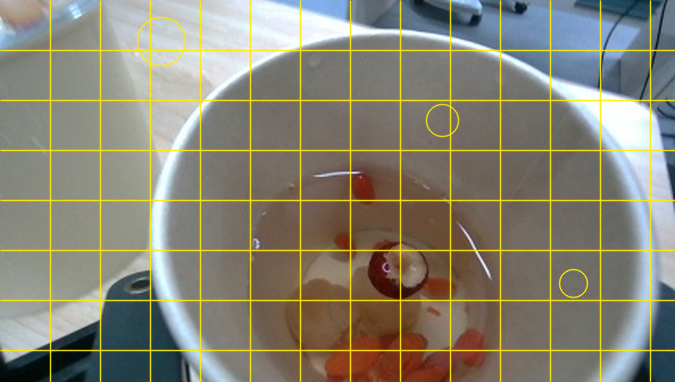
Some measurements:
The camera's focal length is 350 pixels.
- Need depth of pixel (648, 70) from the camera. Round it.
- About 127 cm
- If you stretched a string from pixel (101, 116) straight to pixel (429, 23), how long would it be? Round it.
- About 182 cm
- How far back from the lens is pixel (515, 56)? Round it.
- About 154 cm
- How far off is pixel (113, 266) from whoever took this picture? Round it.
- About 19 cm
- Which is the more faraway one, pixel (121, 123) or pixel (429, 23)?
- Pixel (429, 23)
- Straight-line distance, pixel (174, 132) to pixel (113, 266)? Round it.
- About 12 cm
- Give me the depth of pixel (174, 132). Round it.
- About 28 cm
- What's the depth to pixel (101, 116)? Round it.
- About 15 cm
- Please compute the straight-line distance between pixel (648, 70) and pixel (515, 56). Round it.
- About 47 cm
